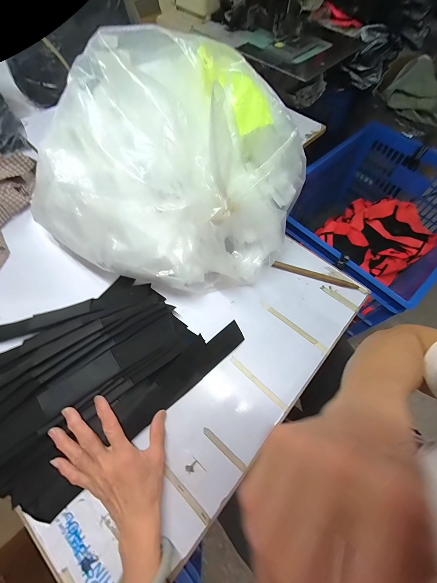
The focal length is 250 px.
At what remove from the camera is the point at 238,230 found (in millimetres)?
450

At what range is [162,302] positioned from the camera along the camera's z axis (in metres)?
0.448

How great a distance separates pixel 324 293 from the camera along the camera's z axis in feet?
1.547

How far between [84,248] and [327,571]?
1.545ft

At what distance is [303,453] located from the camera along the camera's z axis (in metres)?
0.129

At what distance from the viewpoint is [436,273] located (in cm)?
127.9

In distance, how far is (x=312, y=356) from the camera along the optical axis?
1.386 feet

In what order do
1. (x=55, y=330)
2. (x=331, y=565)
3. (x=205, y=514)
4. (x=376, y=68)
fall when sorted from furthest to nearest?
(x=376, y=68)
(x=55, y=330)
(x=205, y=514)
(x=331, y=565)

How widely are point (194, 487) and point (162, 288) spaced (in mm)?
308

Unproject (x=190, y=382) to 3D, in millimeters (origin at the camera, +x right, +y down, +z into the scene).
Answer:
(-45, 143, 390)

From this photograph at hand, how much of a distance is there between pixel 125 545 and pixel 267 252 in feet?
1.492

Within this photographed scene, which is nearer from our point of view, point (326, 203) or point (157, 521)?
point (157, 521)

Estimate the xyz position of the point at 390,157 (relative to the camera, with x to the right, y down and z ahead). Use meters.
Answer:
(0.867, -0.676, 1.240)

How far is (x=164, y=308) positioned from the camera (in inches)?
16.87

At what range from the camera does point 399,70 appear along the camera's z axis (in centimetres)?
112.9

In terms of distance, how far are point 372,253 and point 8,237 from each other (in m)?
1.377

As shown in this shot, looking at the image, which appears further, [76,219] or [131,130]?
[76,219]

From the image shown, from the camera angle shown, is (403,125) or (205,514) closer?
(205,514)

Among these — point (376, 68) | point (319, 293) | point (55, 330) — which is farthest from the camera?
point (376, 68)

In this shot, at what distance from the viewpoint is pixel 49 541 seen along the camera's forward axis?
30.6 centimetres

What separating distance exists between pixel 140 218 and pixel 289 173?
25.6cm

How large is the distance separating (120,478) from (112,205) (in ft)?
1.196

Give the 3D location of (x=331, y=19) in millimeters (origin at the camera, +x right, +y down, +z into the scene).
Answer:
(474, -1140, 1034)
